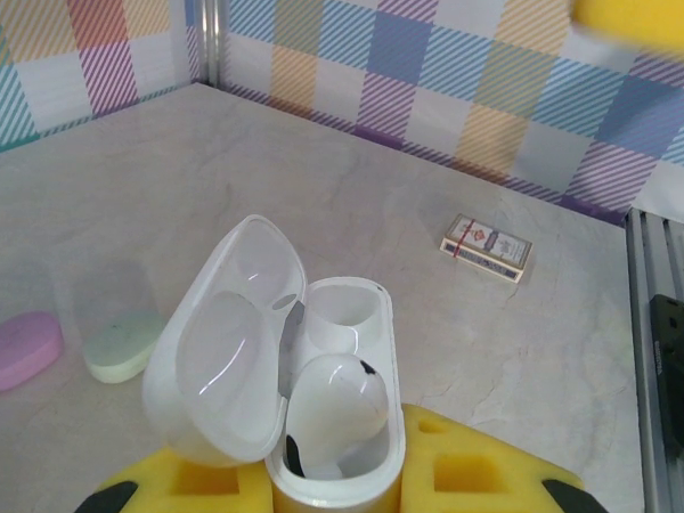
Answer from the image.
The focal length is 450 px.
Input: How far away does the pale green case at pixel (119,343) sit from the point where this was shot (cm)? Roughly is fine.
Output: 31 centimetres.
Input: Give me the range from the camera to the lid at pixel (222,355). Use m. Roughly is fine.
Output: 0.07 metres.
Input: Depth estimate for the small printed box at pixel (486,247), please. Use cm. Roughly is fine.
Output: 48 centimetres.
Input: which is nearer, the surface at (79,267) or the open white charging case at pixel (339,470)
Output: The open white charging case at pixel (339,470).
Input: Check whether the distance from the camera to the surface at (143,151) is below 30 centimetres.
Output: No.
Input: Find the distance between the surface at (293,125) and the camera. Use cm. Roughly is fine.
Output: 69 centimetres.
